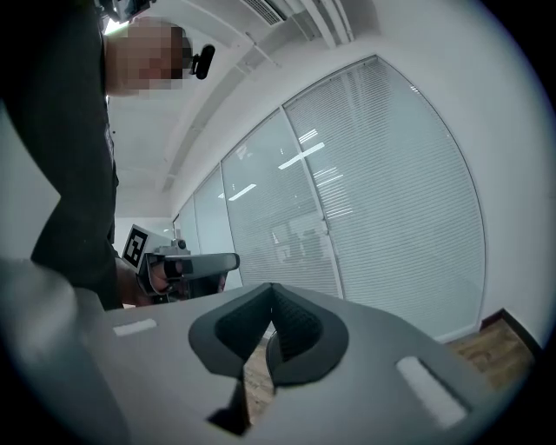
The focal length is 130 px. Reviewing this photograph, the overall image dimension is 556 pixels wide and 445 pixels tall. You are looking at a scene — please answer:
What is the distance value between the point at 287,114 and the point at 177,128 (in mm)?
2474

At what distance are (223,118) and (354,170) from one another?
226.8cm

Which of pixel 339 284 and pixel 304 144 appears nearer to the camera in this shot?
pixel 339 284

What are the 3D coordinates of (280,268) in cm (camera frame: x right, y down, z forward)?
(2.8, 46.1, 120.9)

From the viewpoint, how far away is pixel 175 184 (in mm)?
3464

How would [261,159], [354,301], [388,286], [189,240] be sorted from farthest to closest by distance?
[189,240] > [261,159] > [354,301] > [388,286]

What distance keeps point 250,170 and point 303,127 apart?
72.9 cm

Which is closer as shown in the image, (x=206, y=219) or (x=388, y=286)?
(x=388, y=286)

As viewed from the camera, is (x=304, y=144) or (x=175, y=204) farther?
(x=175, y=204)

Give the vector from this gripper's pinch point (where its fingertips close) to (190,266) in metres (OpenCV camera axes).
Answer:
(-0.112, 0.010, 0.050)

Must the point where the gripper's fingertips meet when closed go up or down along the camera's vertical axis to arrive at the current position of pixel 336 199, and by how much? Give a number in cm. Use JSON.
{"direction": "up", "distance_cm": 20.8}

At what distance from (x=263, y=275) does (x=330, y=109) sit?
172.4 centimetres

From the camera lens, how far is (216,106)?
1.927 meters

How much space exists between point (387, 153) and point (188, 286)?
1168mm

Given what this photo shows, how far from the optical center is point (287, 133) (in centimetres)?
113.0

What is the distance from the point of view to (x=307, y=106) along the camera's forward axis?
99.7cm

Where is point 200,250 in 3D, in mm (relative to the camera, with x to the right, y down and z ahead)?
(-1533, 599, 2369)

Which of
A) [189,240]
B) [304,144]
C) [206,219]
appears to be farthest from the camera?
[189,240]

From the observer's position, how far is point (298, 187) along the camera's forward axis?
3.556ft

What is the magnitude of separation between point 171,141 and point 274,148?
111.07 inches

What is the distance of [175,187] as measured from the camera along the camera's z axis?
350.4 centimetres

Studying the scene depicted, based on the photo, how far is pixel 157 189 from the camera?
357.6 cm

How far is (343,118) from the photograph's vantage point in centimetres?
82.8

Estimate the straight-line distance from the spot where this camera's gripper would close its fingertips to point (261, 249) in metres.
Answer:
1.281

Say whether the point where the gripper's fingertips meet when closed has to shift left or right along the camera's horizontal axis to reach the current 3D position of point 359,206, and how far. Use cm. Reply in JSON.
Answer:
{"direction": "right", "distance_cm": 56.7}

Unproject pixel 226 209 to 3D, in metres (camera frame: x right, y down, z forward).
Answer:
(-0.701, -0.161, 1.737)

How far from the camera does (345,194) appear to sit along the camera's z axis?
865mm
